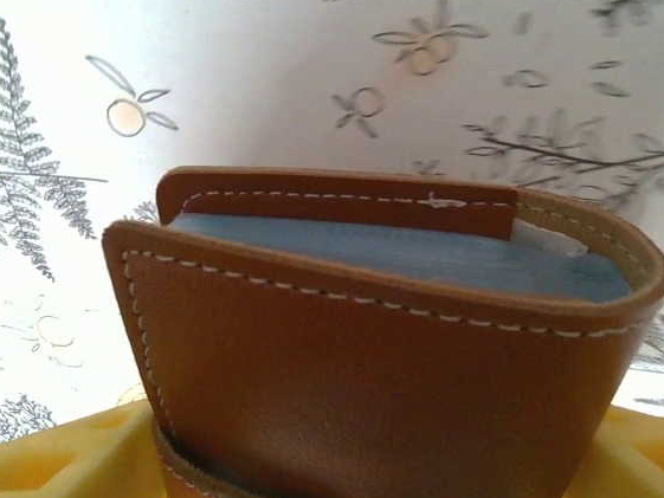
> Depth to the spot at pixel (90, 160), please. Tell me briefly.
Estimated at 0.106 m.
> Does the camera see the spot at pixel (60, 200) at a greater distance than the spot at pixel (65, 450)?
Yes.
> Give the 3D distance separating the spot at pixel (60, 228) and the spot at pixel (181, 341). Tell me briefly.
Around 0.065 m, point to point.
